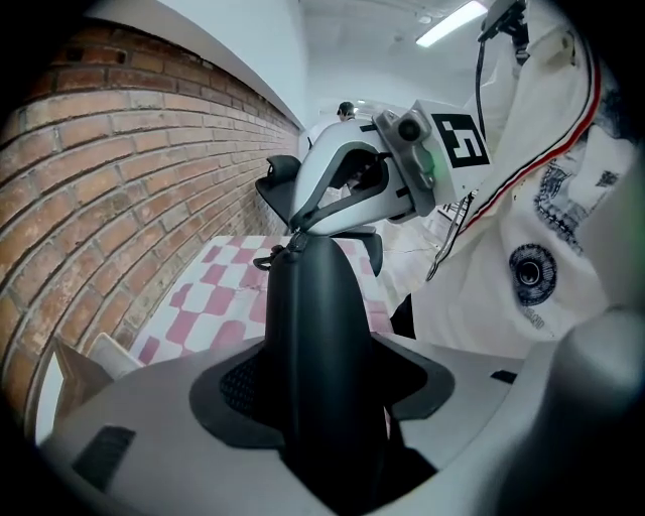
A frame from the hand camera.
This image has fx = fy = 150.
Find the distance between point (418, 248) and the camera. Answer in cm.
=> It's roughly 209 centimetres from the lens.
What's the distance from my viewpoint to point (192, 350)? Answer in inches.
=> Estimated at 9 inches.
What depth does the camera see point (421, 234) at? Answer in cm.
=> 246 centimetres, roughly.
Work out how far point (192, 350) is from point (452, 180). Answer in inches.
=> Close to 18 inches.
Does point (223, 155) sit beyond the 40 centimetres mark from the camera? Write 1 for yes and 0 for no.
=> 1
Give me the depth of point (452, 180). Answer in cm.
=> 9 centimetres, roughly.
